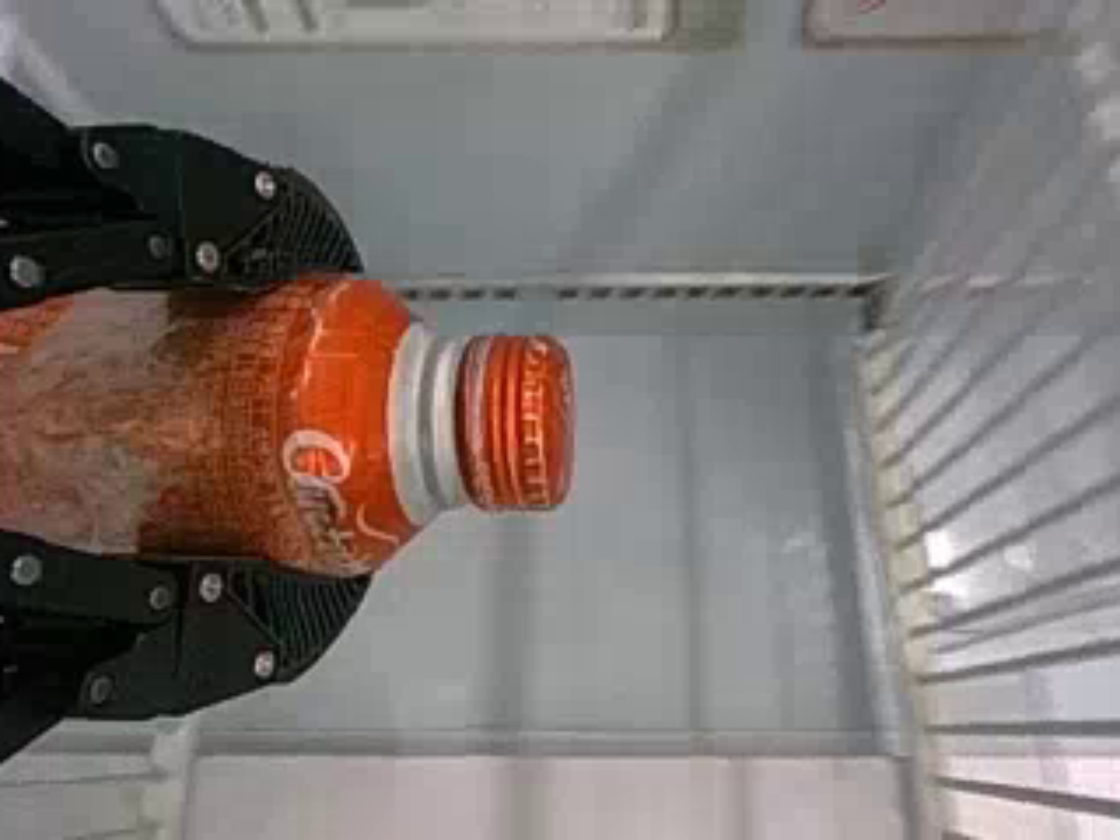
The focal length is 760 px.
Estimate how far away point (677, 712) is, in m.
0.309
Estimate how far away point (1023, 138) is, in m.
0.211
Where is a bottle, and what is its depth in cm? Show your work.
Position in the image: (225, 414)
Edges: (273, 288), (273, 561)
Apparent size = 561 - 288 = 273 px
True size ~ 5.3 cm
Depth = focal length * true size / apparent size = 760 * 5.3 / 273 = 14.8 cm
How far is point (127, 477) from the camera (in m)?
0.142
